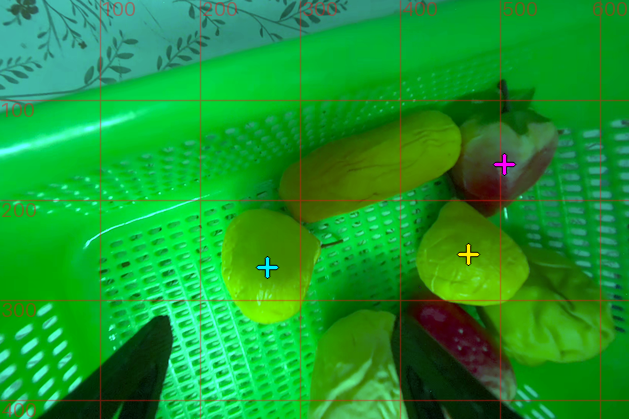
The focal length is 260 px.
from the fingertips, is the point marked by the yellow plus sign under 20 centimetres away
Yes.
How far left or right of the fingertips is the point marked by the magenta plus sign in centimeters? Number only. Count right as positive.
13.5
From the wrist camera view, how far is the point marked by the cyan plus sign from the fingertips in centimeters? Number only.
3.5
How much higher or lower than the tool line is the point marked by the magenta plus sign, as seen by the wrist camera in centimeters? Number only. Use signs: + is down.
-2.8
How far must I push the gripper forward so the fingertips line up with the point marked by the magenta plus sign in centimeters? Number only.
8.0
